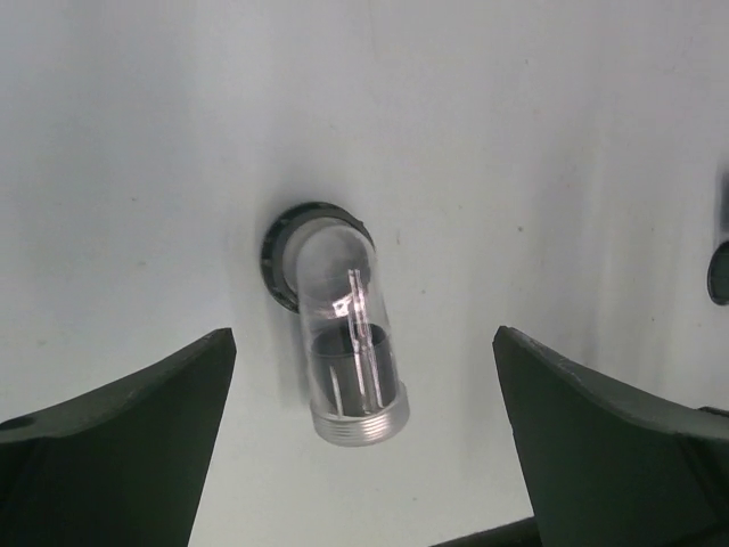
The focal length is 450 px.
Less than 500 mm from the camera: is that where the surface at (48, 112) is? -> yes
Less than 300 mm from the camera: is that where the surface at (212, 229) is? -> yes
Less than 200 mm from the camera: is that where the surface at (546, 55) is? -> no
